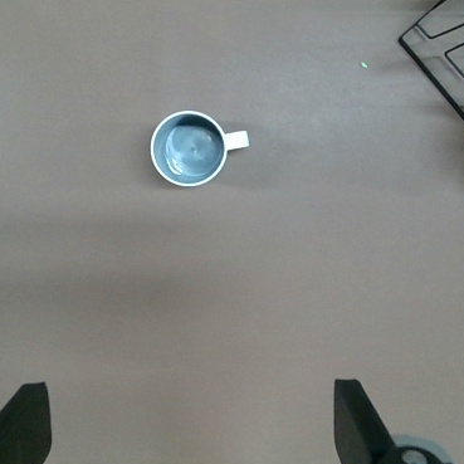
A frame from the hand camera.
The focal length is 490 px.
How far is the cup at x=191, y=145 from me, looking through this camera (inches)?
24.4 in
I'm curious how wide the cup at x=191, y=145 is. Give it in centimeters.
9.3 cm
